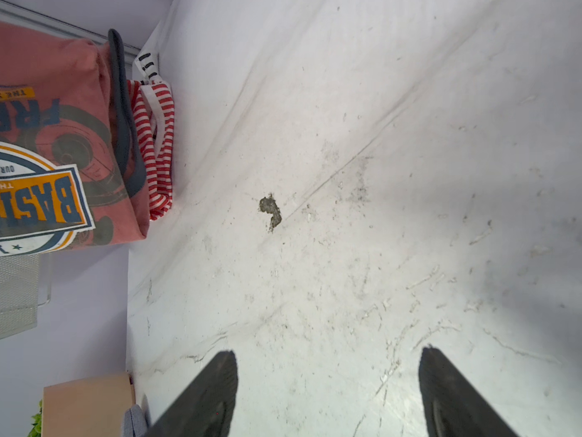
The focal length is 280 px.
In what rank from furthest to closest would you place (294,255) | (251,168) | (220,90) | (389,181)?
(220,90) > (251,168) > (294,255) > (389,181)

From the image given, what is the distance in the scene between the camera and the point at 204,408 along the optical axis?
0.077 meters

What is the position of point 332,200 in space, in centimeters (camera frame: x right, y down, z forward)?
(2.7, -1.1, 17.0)

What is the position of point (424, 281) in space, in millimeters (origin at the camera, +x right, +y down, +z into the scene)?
(62, 27, 124)

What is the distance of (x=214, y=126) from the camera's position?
30.4cm

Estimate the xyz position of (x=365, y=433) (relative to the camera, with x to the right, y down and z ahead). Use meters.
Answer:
(0.041, 0.108, 0.153)

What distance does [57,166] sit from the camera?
313mm

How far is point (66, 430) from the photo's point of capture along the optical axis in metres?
0.503

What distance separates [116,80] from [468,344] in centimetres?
40.1

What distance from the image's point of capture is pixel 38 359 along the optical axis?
0.604 m

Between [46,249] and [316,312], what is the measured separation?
31.7 centimetres

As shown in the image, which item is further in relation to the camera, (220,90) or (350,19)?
(220,90)

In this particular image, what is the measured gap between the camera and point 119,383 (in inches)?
22.75

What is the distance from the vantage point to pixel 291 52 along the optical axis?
0.200 meters

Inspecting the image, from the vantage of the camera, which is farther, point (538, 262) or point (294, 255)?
point (294, 255)

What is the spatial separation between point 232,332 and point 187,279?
12.1cm

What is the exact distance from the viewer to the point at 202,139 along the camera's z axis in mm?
328

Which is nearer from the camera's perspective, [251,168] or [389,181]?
[389,181]

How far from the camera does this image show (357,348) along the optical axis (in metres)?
0.156

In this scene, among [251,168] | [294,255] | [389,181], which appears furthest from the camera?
[251,168]

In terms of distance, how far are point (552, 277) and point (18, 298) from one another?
633mm

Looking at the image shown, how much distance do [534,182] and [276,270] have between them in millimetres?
167

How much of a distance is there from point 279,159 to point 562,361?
0.601 ft
